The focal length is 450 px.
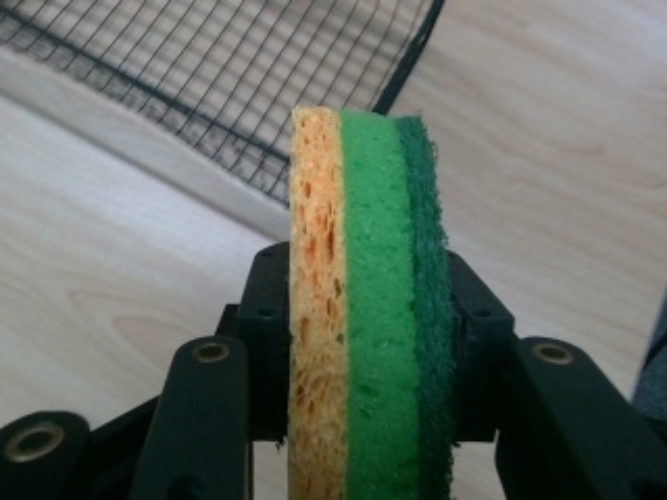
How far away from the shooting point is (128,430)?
2.58 inches

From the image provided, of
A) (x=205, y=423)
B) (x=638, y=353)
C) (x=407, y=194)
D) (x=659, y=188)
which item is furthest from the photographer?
(x=659, y=188)

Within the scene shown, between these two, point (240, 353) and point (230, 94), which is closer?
point (240, 353)

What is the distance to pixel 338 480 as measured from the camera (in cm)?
6.9

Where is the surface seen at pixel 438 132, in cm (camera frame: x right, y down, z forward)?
(6.3, -7.1, 27.5)

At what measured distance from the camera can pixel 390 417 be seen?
7.1 centimetres

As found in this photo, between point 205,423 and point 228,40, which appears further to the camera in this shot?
point 228,40

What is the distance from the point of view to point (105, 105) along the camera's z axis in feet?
0.85

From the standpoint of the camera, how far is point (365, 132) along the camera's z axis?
8.6 cm

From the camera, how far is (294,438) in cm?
7.1

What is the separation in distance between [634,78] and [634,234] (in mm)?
104

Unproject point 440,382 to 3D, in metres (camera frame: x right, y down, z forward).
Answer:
(0.017, 0.021, 0.072)

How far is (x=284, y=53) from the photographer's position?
0.28m

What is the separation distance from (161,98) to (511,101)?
0.21 meters

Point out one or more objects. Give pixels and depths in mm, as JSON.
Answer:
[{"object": "sponge", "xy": [363, 313], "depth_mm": 74}, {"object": "basket", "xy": [217, 86], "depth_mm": 267}]

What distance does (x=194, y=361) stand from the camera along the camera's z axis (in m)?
0.07

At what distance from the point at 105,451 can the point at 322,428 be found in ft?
0.10

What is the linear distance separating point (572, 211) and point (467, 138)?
0.07 meters
